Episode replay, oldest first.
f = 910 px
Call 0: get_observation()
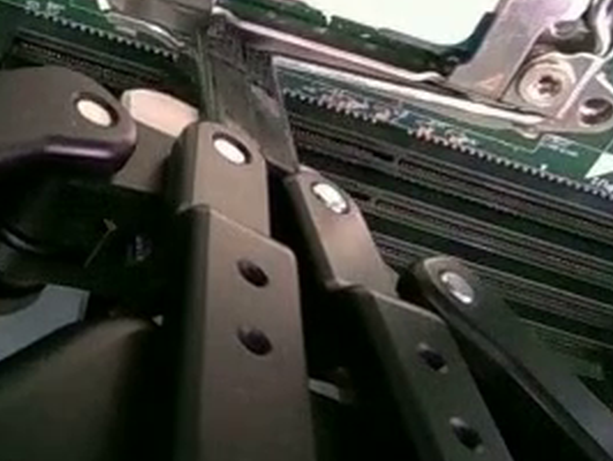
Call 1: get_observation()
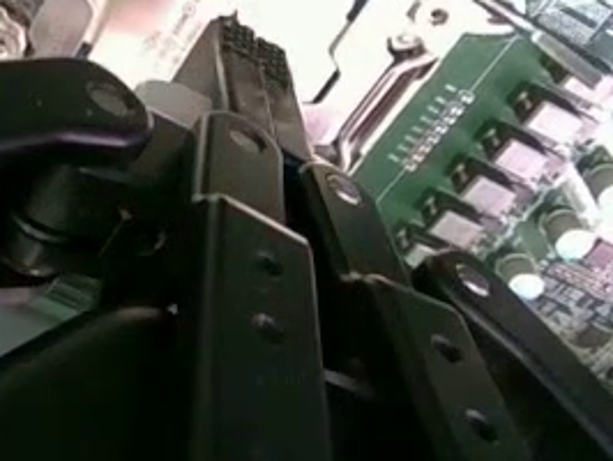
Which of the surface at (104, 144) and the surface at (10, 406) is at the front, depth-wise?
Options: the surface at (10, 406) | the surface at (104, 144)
the surface at (10, 406)
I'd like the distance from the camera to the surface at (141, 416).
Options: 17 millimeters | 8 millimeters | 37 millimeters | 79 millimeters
79 millimeters
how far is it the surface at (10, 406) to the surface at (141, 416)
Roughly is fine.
12 millimeters
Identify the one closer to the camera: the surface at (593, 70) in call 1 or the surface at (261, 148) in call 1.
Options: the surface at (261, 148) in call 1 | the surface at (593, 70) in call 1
the surface at (261, 148) in call 1
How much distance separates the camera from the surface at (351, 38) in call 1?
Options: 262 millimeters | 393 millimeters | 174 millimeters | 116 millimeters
174 millimeters
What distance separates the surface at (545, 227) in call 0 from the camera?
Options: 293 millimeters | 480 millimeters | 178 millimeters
178 millimeters
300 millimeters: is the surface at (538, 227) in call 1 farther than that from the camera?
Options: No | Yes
No
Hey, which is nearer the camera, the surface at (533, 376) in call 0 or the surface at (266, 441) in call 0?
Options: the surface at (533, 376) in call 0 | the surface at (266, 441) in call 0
the surface at (266, 441) in call 0
